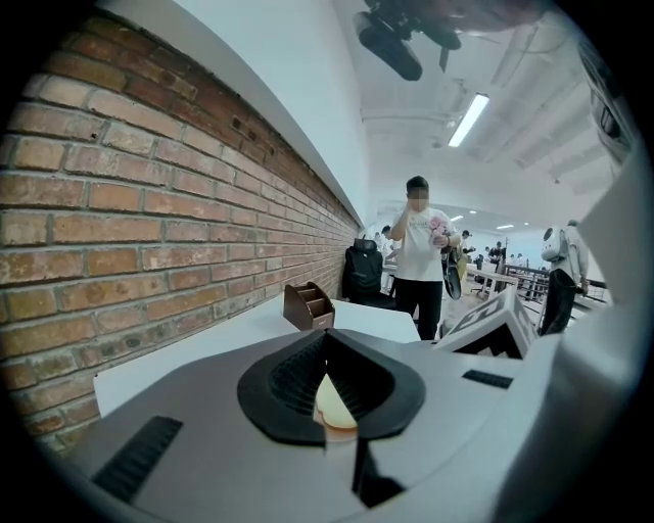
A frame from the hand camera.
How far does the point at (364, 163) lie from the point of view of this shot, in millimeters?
Looks like 2054mm.
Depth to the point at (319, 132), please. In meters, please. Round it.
I'd say 0.57m.
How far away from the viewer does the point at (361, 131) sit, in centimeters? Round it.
The camera is 166cm from the point at (361, 131).
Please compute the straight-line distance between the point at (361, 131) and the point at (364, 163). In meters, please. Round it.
Approximately 0.49m.
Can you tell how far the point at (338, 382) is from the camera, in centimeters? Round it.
It's about 9cm away.
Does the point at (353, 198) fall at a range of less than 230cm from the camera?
yes
